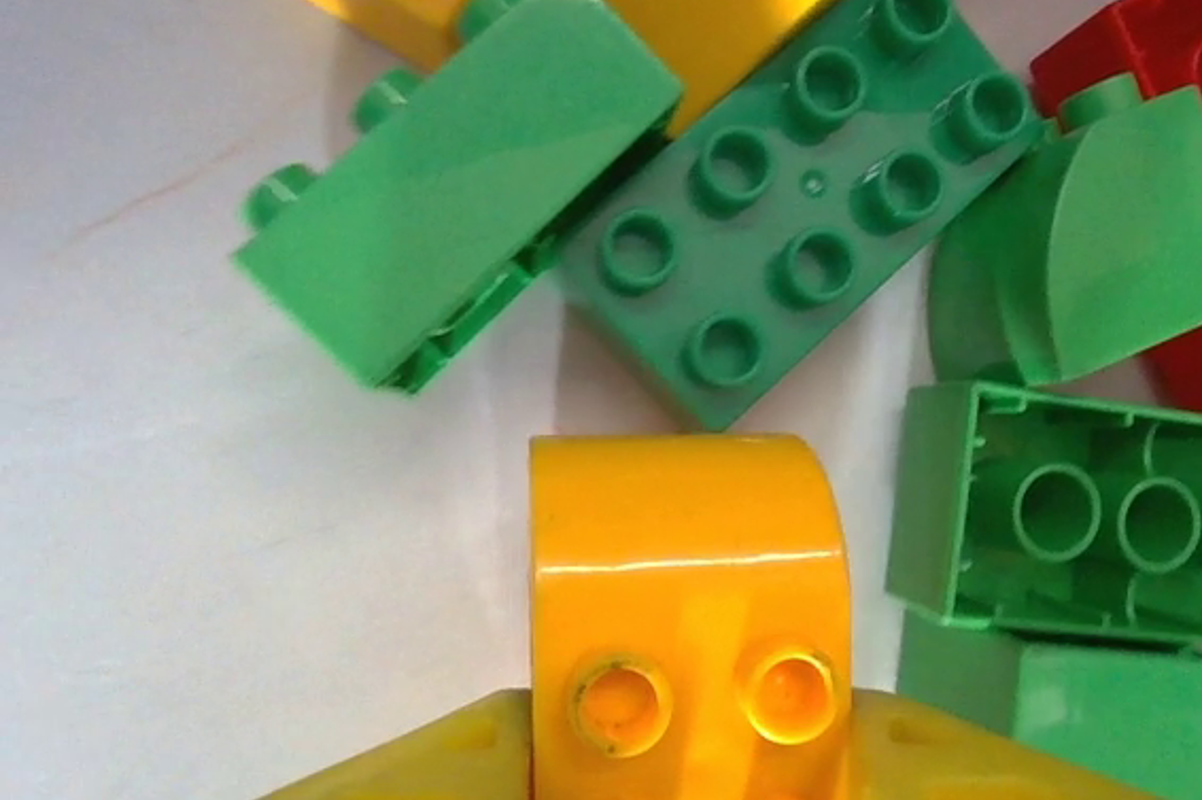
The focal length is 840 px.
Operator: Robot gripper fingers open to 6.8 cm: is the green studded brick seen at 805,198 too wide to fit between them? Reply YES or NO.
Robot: NO
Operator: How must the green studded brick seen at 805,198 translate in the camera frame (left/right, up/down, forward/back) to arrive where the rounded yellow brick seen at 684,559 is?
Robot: left 1.5 cm, down 4.1 cm, back 2.8 cm
